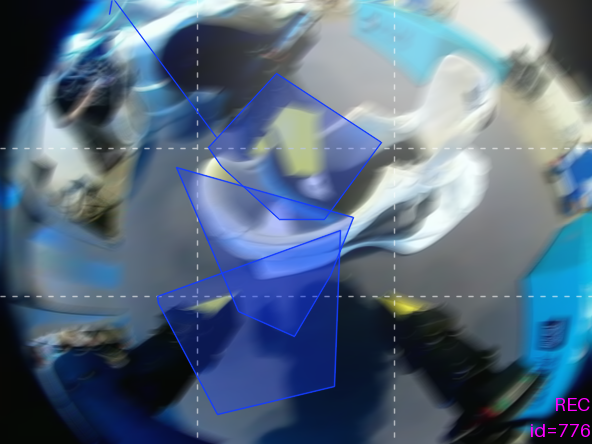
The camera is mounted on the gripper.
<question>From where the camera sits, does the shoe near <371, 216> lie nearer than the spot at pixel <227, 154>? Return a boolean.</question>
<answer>True</answer>
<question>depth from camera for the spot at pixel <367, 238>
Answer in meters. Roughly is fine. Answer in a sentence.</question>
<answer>The spot at pixel <367, 238> is at a depth of 0.13 m.</answer>
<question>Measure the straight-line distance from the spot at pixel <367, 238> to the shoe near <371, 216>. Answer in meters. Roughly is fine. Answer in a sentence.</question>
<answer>Measured point to point, the spot at pixel <367, 238> and the shoe near <371, 216> are 0.03 m apart.</answer>
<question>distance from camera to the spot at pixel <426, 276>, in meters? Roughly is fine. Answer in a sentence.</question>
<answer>In this image, the depth of the spot at pixel <426, 276> is roughly 0.18 m.</answer>
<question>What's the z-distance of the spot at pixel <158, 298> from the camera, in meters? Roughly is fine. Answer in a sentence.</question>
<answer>Seen from the camera, the spot at pixel <158, 298> lies at a depth of 0.19 m.</answer>
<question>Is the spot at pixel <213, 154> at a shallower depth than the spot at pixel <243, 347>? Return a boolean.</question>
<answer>False</answer>
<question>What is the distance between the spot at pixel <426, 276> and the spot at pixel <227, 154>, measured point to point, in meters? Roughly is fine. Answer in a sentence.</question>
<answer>Measured in 3D, the distance from the spot at pixel <426, 276> to the spot at pixel <227, 154> is 0.30 m.</answer>
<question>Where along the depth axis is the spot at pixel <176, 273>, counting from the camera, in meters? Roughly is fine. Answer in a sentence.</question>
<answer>The photo places the spot at pixel <176, 273> at a depth of 0.20 m.</answer>
